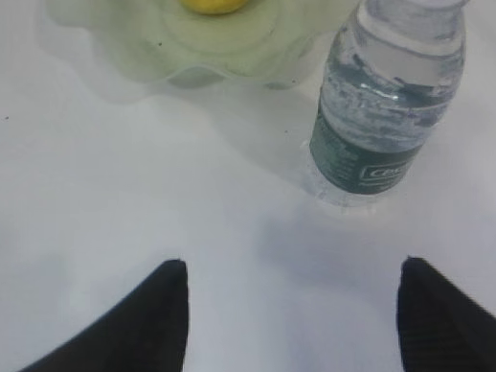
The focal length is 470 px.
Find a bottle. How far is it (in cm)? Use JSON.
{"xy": [394, 68], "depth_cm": 18.8}
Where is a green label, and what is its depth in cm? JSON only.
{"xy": [359, 170], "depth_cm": 24.7}
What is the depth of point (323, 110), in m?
0.237
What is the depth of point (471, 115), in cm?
33.3
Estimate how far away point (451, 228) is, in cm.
29.6
